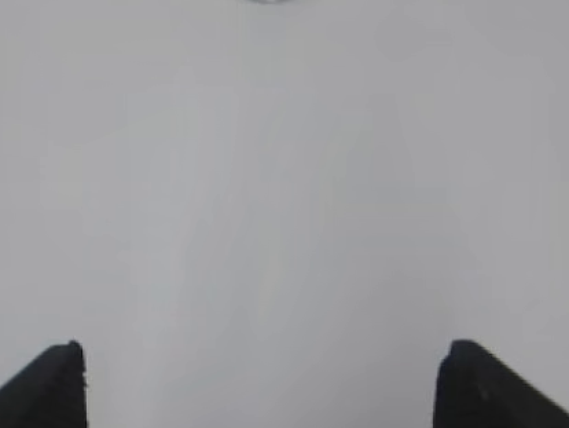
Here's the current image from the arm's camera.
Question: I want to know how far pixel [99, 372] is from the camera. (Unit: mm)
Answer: approx. 323mm

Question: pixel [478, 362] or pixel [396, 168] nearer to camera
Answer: pixel [478, 362]

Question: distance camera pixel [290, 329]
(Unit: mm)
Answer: approx. 330mm

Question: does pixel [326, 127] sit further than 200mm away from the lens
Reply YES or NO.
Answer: YES

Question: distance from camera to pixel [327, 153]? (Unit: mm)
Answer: approx. 371mm

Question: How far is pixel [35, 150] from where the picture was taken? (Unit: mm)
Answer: approx. 374mm

